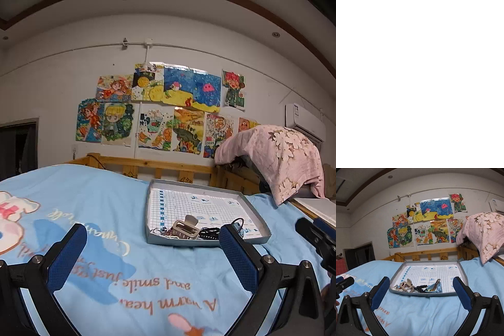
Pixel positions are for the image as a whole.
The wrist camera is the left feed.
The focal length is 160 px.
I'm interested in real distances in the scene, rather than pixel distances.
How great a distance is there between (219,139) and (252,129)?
1.663 feet

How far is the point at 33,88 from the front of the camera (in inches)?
41.08

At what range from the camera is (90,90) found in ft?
3.70

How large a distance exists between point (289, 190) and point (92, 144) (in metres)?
1.35

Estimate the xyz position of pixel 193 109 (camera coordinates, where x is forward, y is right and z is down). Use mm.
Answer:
(1232, 217, -473)

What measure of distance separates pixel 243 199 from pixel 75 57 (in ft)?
5.56

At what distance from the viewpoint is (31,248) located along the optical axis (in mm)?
149

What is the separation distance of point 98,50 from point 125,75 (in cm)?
42.3

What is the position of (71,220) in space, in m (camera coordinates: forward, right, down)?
(0.260, -0.189, 0.102)

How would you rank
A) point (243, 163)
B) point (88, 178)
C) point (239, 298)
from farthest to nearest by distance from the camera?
point (243, 163)
point (88, 178)
point (239, 298)

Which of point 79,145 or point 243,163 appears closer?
point 243,163

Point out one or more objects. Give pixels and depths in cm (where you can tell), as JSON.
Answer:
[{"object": "wall", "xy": [190, 47], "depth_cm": 113.0}, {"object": "wooden bed rail", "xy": [155, 165], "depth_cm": 123.7}, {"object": "grey tray", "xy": [153, 198], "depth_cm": 46.6}, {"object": "blue bedspread", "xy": [77, 207], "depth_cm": 30.2}, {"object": "pink floral cloth", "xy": [282, 155], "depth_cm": 56.2}, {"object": "black cord", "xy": [208, 231]}]

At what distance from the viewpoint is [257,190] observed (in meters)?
0.78

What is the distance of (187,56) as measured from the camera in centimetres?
114.6

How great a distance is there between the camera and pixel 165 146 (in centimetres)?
126.2

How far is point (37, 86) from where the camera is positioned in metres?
1.05

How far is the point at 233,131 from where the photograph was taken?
1288 millimetres

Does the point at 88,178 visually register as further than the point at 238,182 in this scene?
No
